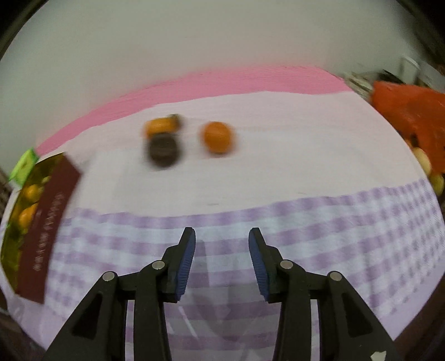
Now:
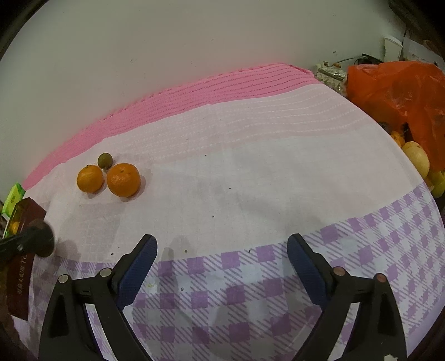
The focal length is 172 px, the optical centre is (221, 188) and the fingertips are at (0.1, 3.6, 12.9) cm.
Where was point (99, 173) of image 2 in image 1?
[172, 129]
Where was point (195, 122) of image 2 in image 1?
[257, 103]
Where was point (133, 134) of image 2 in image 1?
[195, 104]
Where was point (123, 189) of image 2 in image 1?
[217, 145]
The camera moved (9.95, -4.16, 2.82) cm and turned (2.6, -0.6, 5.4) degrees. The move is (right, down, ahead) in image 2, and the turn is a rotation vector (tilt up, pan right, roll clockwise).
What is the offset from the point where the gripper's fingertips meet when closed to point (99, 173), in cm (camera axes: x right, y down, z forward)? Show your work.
Match in image 1: (172, 129)
Lens distortion: too large to triangulate
Depth: about 18.5 cm
Right of the camera: about -16.1 cm
Down from the camera: about -1.9 cm
Offset = (right, down, depth) - fingertips = (-16.1, -1.9, 18.5) - (0.1, 3.6, 12.9) = (-16.2, -5.5, 5.6) cm
Between the fingers? no
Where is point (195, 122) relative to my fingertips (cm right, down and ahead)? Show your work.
Match in image 1: (257, 103)
Lens distortion: too large to triangulate
Depth: about 23.7 cm
Right of the camera: about -3.7 cm
Down from the camera: about -9.7 cm
Offset = (right, down, depth) - fingertips = (-3.7, -9.7, 23.7) - (0.1, 3.6, 12.9) = (-3.8, -13.3, 10.8) cm
Between the fingers? no
